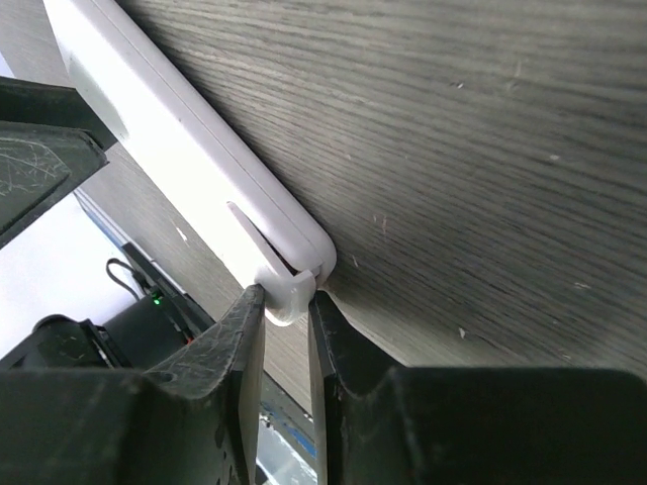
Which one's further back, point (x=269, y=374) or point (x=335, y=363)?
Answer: point (x=269, y=374)
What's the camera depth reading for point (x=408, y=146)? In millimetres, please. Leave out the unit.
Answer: 85
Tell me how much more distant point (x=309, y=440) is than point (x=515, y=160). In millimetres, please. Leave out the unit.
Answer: 244
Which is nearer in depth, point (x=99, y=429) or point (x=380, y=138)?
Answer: point (x=99, y=429)
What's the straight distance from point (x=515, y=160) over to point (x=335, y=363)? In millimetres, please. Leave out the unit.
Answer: 46
